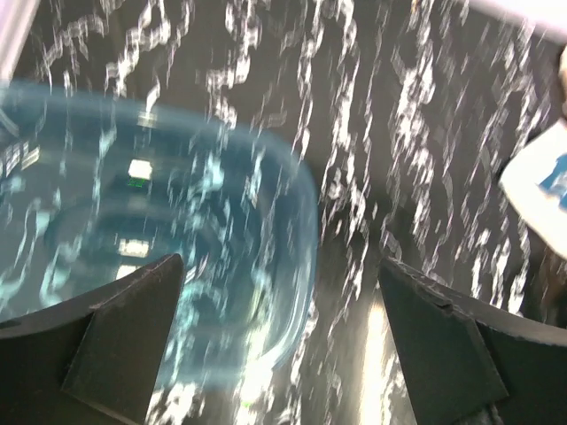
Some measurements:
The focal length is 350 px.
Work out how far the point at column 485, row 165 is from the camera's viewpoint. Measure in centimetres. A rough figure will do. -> 54 centimetres.
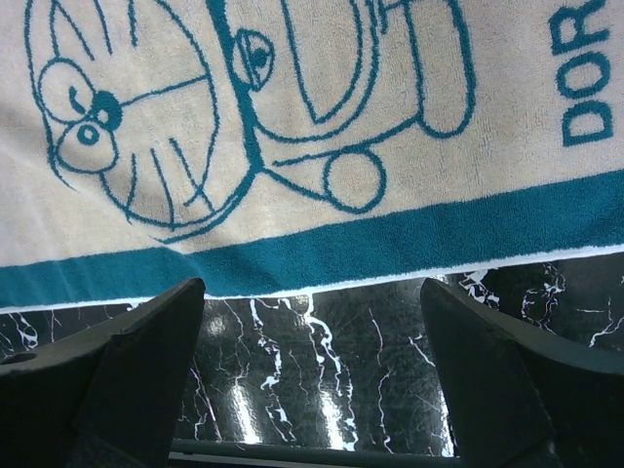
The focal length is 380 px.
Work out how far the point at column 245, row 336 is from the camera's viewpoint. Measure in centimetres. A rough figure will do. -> 34 centimetres.
